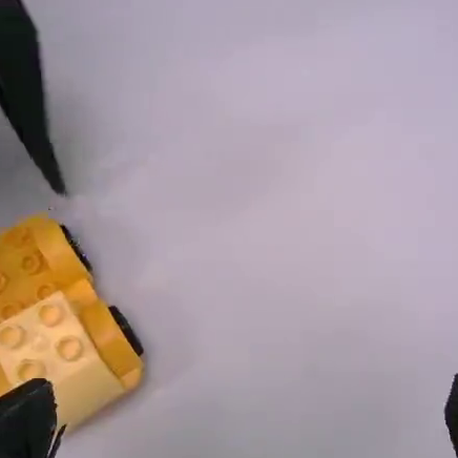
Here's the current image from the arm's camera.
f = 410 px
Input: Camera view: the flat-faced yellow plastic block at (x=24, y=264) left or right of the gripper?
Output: Left
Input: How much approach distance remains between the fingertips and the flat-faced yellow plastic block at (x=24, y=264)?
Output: 9.5 cm
